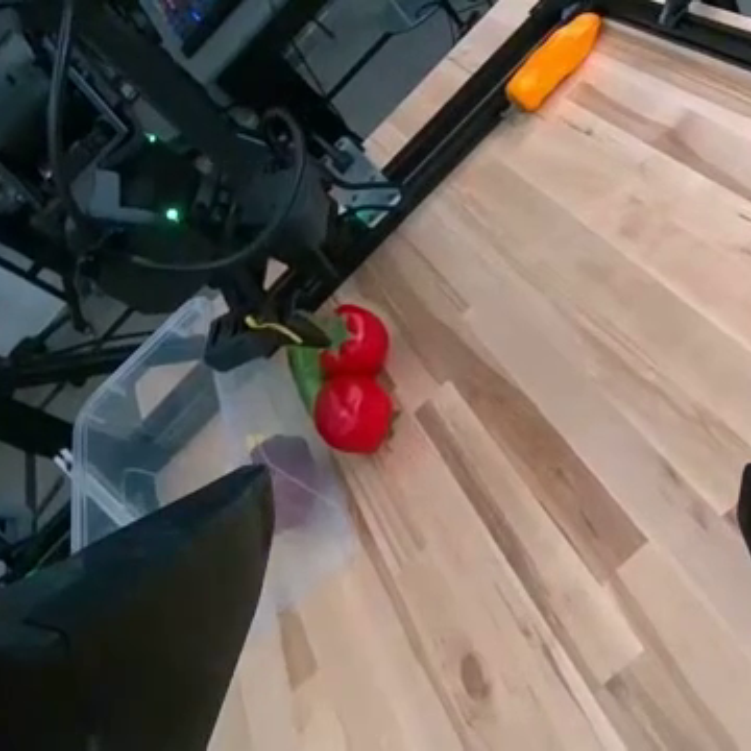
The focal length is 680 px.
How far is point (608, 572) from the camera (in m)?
0.444
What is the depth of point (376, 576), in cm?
54.8
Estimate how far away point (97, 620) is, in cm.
6.2
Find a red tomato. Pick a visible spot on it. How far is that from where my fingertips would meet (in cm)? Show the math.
Where the fingertips would meet: pixel (520, 493), depth ≈ 10.9 cm
Red tomato: pixel (351, 414), depth ≈ 57.8 cm
Ahead = object depth − fingertip depth = 57.8 − 10.9 = 46.9 cm
Right of the fingertips ≈ -9.9 cm
Down from the fingertips ≈ 1.2 cm
Distance = √(ahead² + right² + down²) = √(46.9² + (-9.9)² + 1.2²) = 47.9 cm
